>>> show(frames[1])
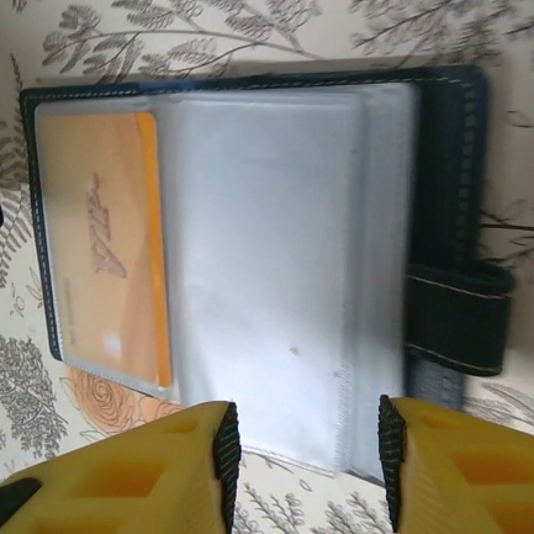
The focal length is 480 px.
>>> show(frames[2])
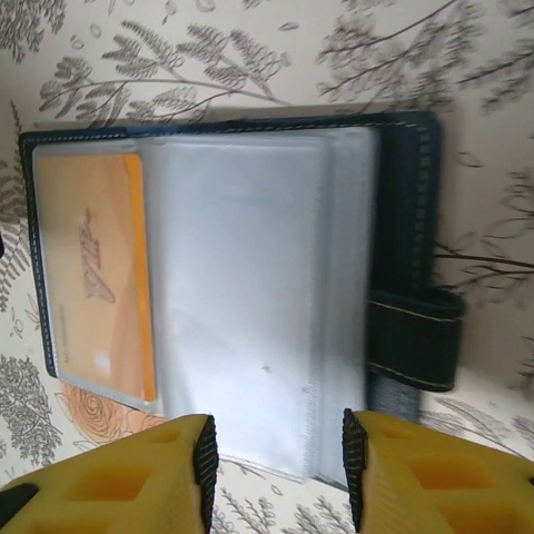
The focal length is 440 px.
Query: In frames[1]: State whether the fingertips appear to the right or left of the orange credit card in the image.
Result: Right.
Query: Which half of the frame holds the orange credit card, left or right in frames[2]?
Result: Left.
